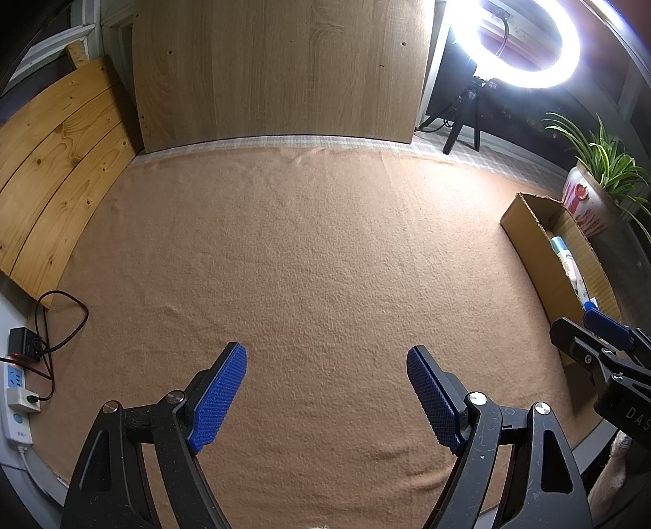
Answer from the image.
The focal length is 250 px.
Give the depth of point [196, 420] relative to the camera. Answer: 0.064 metres
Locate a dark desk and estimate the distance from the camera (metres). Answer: no dark desk in view
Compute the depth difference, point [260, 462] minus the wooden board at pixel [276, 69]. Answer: -0.158 metres
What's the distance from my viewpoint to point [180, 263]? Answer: 0.246 metres
